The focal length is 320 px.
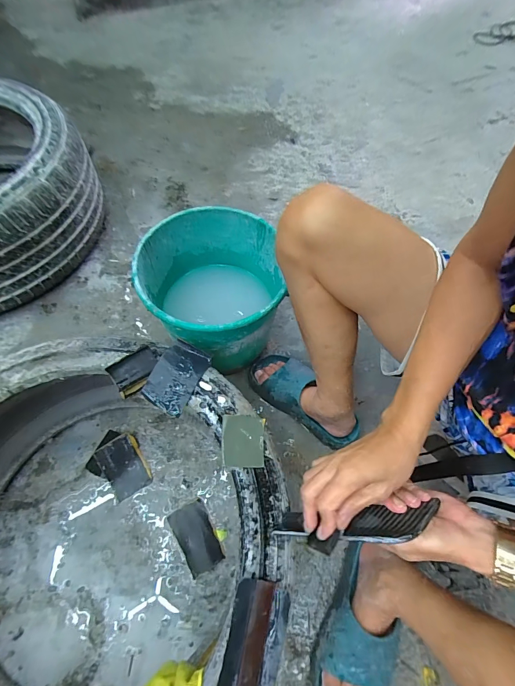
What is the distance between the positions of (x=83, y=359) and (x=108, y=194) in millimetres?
706

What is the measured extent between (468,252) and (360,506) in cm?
29.1

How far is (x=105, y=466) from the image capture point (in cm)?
61.9

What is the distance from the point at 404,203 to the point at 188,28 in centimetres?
132.7

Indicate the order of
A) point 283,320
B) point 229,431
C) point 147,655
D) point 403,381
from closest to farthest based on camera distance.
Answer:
point 403,381, point 229,431, point 147,655, point 283,320

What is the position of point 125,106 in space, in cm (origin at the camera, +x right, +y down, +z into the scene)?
(-49.0, -87.8, 119.8)

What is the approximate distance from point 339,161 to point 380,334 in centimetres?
87.7

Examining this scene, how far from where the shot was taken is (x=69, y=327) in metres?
0.79

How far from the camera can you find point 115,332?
784 millimetres

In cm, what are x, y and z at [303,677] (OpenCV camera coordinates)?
(7.3, 52.9, 51.0)

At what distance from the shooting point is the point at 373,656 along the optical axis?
0.47 m

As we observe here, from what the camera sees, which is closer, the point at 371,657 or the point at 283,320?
the point at 371,657

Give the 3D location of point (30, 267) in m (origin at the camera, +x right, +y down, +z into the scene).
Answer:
(-0.512, -0.169, 0.727)

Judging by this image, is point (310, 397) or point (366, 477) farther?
point (310, 397)

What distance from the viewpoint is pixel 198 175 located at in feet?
3.48

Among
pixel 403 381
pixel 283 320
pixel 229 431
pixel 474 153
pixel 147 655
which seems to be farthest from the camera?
pixel 474 153

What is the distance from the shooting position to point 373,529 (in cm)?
35.5

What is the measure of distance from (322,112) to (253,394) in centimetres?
114.3

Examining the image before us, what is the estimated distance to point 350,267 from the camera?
39.3 cm

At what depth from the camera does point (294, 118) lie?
3.937ft

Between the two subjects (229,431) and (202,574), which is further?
(202,574)

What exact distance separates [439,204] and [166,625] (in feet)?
4.11

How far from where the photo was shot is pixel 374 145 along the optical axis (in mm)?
1147
